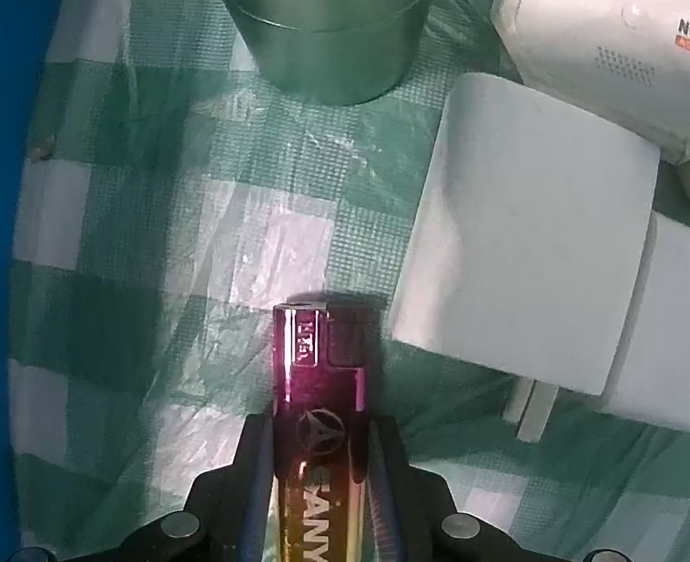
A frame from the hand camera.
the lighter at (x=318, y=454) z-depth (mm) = 117
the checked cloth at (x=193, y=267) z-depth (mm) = 134
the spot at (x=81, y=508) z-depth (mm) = 137
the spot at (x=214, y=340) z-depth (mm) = 135
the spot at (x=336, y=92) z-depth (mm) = 115
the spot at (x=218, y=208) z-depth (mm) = 133
